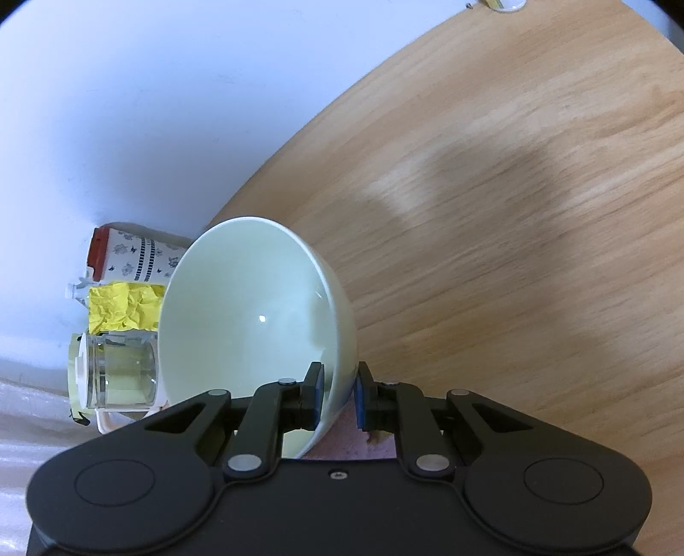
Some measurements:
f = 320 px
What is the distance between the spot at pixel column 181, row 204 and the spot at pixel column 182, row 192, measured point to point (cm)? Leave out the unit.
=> 2.6
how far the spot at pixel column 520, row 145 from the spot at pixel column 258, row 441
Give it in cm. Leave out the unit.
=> 24.1
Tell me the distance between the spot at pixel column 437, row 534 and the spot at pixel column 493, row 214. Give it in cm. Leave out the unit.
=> 21.0
